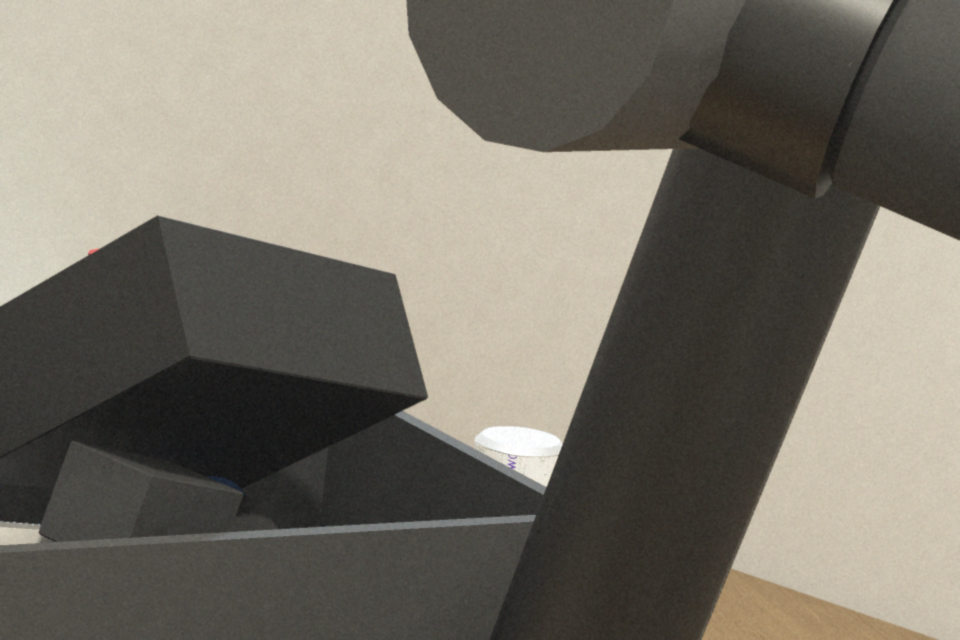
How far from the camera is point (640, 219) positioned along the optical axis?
15.560 feet

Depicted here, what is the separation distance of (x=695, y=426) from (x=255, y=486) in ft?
1.673

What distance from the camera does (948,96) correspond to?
58.3 cm

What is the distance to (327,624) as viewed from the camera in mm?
952

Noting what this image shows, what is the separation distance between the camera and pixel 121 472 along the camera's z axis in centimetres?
97.0

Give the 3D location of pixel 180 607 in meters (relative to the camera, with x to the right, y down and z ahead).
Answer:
(-0.123, 0.118, 0.914)

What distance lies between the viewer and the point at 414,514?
1.146 m

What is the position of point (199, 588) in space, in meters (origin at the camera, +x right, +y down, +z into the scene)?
(-0.115, 0.110, 0.916)

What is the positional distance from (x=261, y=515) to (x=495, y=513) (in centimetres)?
11.3

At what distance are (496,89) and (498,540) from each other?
16.33 inches

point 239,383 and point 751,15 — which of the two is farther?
point 239,383

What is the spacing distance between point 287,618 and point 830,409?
3611mm

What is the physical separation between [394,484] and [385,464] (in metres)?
0.014

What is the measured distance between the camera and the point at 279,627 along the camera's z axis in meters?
0.940

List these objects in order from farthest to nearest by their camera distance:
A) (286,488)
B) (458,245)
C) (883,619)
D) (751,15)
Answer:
(458,245), (883,619), (286,488), (751,15)

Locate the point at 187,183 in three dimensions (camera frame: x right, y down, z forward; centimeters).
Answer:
(-74.3, -34.7, 567.3)

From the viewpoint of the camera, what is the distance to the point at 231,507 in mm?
1020

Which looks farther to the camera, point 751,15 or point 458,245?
point 458,245

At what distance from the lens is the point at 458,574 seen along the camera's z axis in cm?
98.2

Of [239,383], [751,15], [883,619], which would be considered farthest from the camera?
[883,619]

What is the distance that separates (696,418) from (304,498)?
0.520 meters

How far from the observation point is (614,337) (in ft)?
2.479

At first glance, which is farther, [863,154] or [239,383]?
[239,383]
